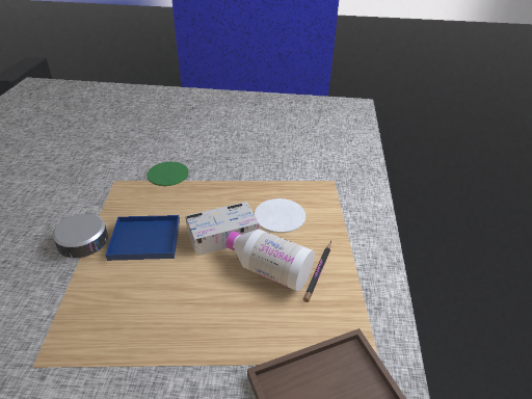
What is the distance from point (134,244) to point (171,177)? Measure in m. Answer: approximately 0.21m
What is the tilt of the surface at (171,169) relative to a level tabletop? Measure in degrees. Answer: approximately 0 deg
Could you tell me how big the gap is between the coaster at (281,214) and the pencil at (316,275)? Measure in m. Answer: approximately 0.07m
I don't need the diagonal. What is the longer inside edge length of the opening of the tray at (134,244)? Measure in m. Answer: approximately 0.11m
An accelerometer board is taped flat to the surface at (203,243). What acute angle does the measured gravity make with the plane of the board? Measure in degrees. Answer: approximately 1 deg
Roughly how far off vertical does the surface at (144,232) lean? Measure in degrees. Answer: approximately 90 deg
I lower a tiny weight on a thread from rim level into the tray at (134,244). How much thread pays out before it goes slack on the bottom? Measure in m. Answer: approximately 0.01m
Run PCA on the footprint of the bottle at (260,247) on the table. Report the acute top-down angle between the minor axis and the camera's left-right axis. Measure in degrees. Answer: approximately 61 deg
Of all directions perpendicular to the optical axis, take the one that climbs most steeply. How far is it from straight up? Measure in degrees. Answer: approximately 38 deg
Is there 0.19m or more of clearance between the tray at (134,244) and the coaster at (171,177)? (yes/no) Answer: no
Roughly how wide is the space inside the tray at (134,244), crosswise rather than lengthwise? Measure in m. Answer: approximately 0.09m
